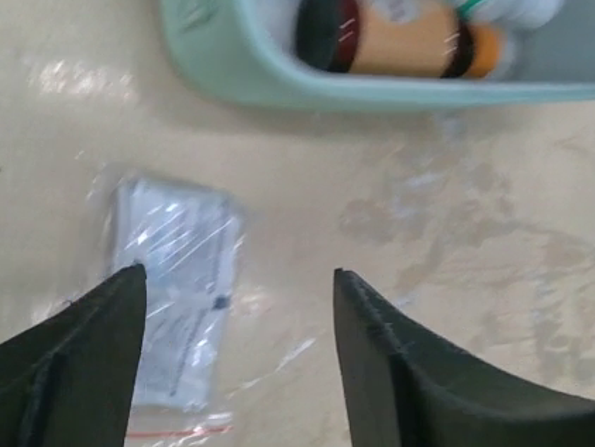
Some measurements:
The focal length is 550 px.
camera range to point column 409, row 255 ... 12.4in.
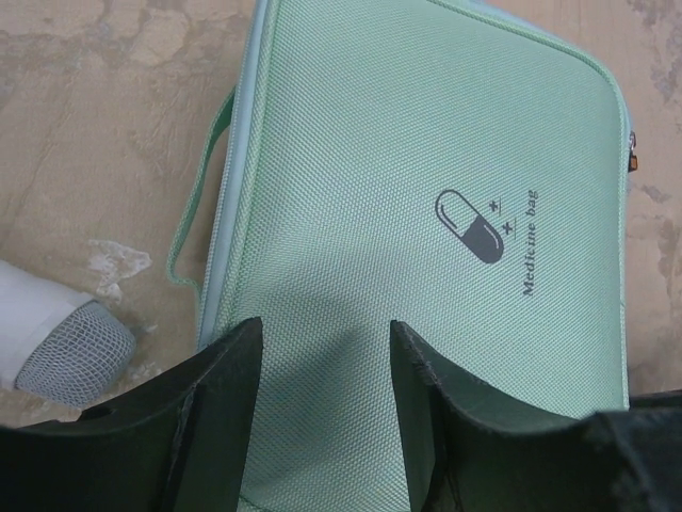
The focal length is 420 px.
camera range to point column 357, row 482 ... 5.9in.
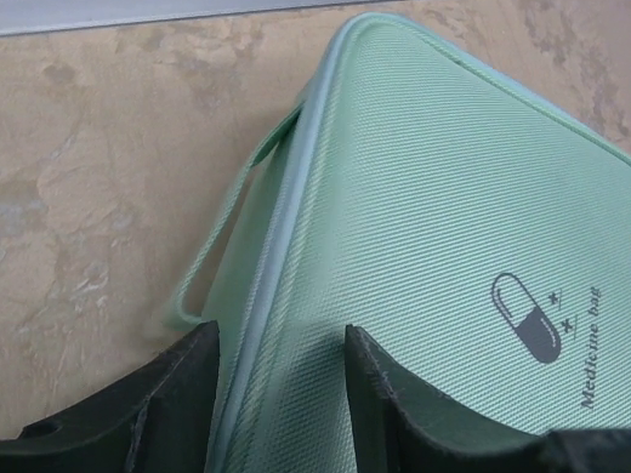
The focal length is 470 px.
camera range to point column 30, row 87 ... 8.8in.
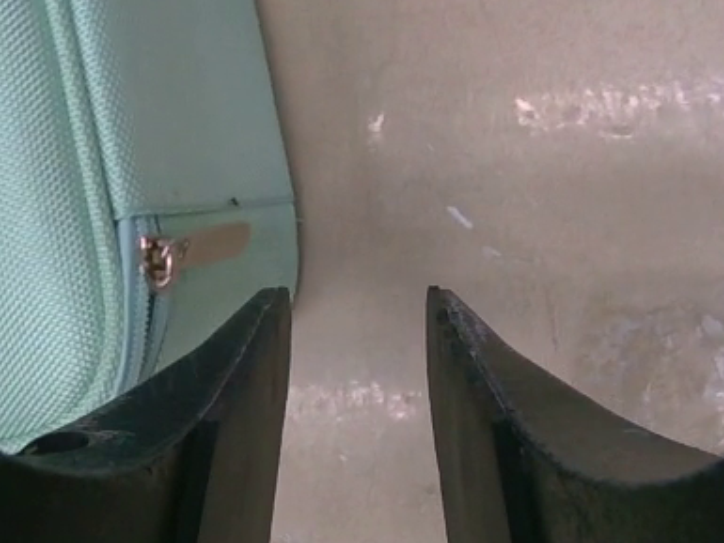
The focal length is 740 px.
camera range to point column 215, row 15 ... 8.2in.
